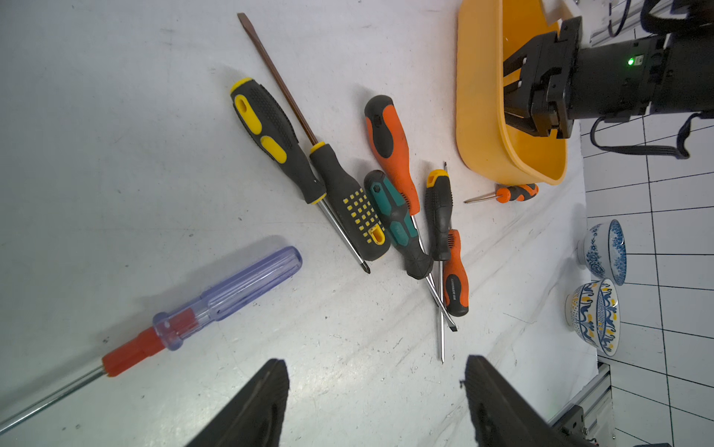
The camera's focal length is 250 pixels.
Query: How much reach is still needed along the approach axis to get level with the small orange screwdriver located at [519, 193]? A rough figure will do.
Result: Something like 26 cm.
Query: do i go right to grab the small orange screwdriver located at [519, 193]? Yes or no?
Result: yes
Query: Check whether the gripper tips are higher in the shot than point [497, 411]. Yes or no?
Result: Yes.
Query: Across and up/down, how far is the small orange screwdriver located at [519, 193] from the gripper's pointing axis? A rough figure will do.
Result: Go 21 cm right and 3 cm down.
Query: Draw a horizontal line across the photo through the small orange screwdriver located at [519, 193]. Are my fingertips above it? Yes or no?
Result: No.
